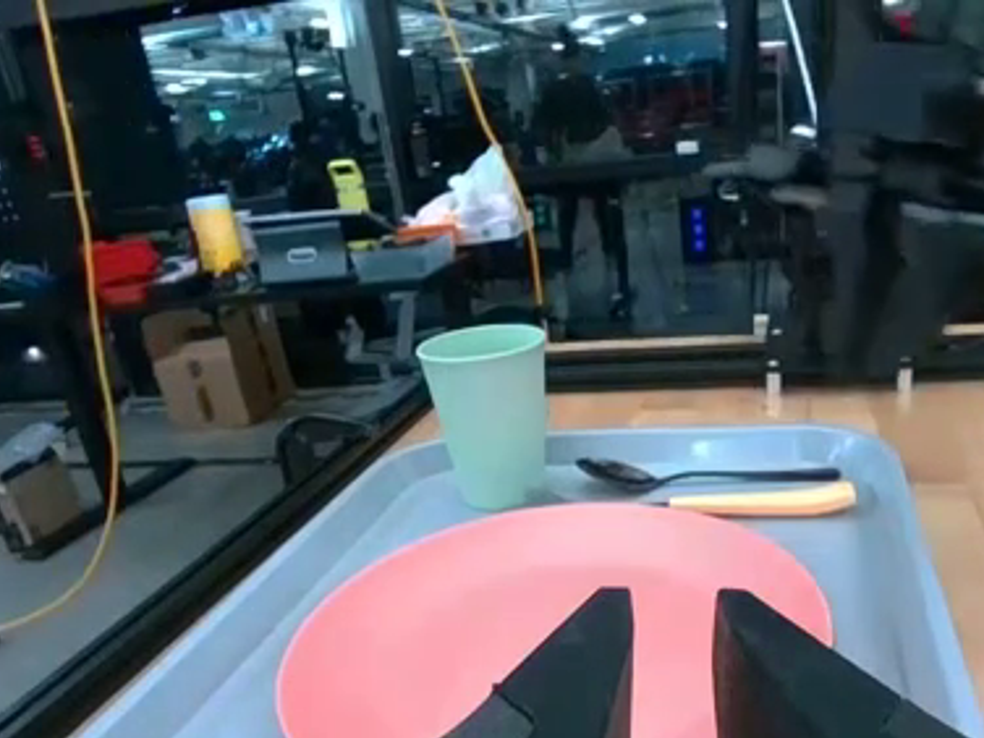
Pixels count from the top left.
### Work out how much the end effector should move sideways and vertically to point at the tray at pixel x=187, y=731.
Left: 0.191 metres and down: 0.177 metres

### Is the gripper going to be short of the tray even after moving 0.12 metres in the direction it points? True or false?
True

